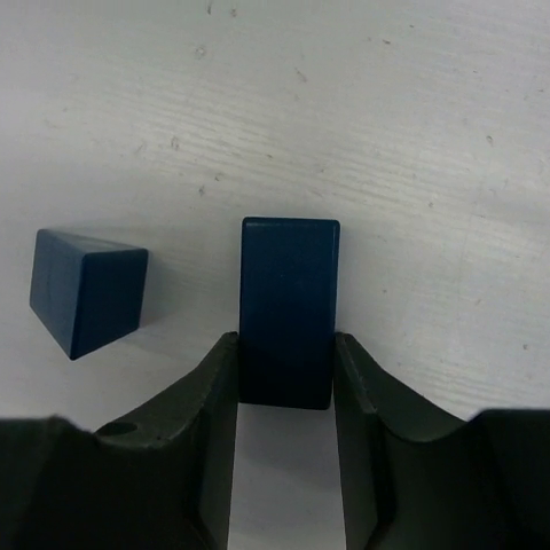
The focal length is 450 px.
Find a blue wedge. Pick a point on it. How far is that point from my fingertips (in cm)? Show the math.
Where the fingertips would meet: at (290, 336), depth ≈ 14.9 cm
Blue wedge: at (91, 288), depth ≈ 13.1 cm
Ahead = object depth - fingertip depth = 13.1 - 14.9 = -1.8 cm
Right of the fingertips ≈ -5.8 cm
Down from the fingertips ≈ -1.6 cm
Total distance = sqrt(ahead^2 + right^2 + down^2) = sqrt((-1.8)^2 + (-5.8)^2 + (-1.6)^2) = 6.3 cm
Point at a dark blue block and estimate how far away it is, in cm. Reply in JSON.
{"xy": [290, 288], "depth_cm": 13.9}
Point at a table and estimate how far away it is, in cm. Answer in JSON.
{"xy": [469, 172], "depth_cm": 13.6}
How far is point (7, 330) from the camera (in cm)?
15.4
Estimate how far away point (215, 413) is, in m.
0.094
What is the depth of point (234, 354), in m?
0.127
